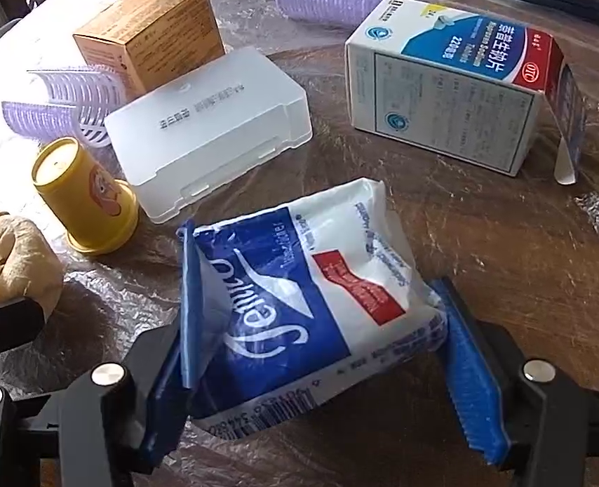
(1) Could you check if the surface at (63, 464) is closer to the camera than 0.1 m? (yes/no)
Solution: Yes.
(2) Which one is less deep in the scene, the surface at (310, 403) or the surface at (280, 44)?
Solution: The surface at (310, 403).
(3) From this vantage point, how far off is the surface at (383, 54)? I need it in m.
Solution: ~0.143 m.
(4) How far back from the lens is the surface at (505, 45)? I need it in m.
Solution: ~0.136 m.
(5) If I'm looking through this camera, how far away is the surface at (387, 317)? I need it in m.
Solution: ~0.093 m.
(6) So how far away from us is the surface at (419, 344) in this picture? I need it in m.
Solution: ~0.096 m.
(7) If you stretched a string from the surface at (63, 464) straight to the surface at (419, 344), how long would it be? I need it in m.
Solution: ~0.078 m.
